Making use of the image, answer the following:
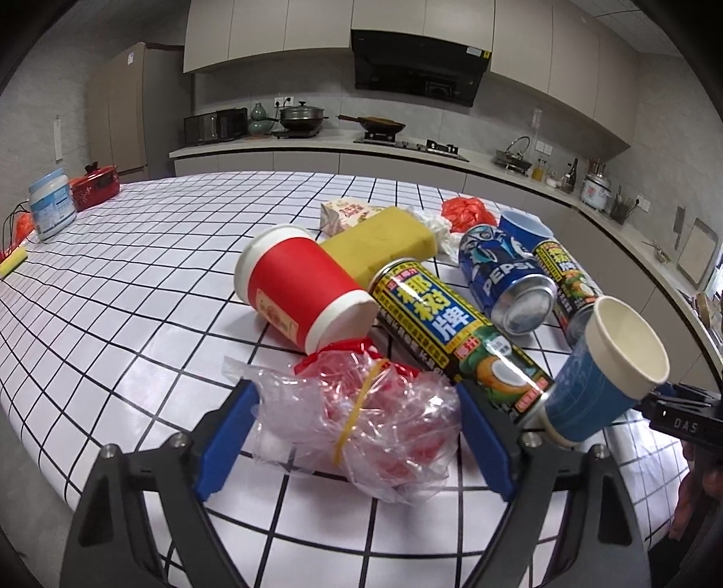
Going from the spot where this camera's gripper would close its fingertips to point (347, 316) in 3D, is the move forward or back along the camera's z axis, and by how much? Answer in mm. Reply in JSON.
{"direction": "forward", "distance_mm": 30}

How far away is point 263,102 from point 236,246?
219.0 centimetres

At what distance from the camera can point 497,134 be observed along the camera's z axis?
1.610 meters

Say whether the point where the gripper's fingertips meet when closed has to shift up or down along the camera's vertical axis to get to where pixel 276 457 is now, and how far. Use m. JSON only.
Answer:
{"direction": "down", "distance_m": 0.033}

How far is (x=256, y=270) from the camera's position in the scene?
6.70 inches

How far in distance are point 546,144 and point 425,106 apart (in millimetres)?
1043

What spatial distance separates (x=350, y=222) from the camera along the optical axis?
30.2 centimetres

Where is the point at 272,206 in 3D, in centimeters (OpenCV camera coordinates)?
(-12.5, -16.0, 39.8)

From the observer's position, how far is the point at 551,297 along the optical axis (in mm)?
181

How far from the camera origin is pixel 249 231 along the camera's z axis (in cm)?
32.5

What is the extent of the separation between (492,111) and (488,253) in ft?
7.040

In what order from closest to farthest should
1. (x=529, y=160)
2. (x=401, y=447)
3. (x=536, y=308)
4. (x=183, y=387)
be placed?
1. (x=401, y=447)
2. (x=183, y=387)
3. (x=536, y=308)
4. (x=529, y=160)

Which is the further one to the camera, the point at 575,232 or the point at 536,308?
the point at 575,232

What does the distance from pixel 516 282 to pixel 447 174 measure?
1.556m

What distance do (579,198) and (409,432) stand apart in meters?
2.352

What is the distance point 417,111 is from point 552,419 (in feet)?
7.134

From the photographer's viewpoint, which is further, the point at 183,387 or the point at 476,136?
the point at 476,136

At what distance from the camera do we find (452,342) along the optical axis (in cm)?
14.3

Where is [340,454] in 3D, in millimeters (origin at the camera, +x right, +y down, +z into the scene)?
(-5, 59, 101)

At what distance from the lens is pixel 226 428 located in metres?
0.083

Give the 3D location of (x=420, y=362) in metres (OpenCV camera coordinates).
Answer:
(0.040, 0.032, 0.161)

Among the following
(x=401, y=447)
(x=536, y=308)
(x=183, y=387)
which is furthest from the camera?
(x=536, y=308)

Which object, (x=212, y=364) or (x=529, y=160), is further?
(x=529, y=160)

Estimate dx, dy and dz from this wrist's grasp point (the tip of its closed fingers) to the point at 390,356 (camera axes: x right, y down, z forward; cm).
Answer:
(2.6, -0.2, 5.9)

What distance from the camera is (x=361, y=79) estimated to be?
57.33 inches

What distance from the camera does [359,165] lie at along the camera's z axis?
4.920 ft

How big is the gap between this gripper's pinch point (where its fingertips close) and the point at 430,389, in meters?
0.038
